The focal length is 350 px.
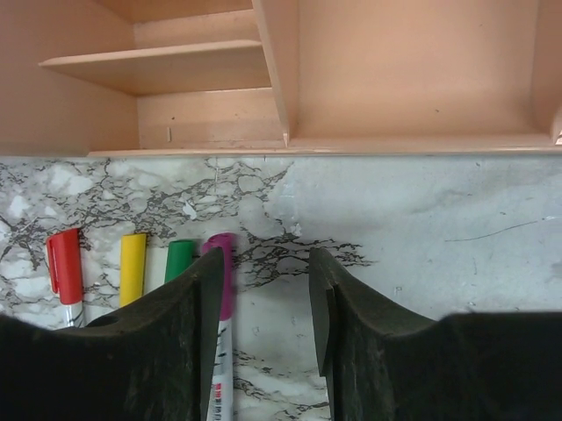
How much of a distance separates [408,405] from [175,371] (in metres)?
0.05

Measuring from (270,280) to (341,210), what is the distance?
4.9cm

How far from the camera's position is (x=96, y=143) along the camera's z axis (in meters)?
0.14

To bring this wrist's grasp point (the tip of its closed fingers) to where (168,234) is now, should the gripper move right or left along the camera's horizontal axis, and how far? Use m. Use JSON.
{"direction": "left", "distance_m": 0.053}

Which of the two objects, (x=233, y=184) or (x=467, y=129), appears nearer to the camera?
(x=467, y=129)

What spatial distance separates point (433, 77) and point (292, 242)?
0.294 feet

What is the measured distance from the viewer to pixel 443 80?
118 mm

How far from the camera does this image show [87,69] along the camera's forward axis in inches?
4.58

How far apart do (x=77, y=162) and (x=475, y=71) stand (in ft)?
0.63

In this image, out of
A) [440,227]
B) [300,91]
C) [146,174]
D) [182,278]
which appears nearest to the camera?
[182,278]

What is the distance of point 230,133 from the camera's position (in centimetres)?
15.3

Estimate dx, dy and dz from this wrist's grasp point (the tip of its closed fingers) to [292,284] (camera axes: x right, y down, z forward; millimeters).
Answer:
(12, 17, 18)

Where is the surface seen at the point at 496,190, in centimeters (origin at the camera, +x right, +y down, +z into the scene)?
(8.8, -0.9, 14.1)

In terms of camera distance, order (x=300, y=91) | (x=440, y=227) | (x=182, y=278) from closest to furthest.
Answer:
(x=182, y=278)
(x=300, y=91)
(x=440, y=227)

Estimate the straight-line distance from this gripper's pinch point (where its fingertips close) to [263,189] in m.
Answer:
0.03

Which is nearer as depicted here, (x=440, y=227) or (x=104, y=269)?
(x=440, y=227)

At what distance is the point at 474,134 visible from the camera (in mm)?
112

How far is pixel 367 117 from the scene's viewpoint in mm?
125

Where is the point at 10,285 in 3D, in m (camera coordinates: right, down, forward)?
(-0.168, 0.045, 0.211)

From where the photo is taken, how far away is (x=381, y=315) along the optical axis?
0.250 ft

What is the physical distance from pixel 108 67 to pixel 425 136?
0.11m

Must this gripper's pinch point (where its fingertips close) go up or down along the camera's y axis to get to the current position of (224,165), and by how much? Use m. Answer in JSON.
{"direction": "up", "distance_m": 0.041}

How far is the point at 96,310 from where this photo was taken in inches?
7.78

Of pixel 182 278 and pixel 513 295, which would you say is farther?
pixel 513 295

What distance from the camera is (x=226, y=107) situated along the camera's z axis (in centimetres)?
15.2

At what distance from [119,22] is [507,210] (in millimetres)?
180

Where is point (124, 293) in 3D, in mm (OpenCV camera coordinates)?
(-83, 43, 180)
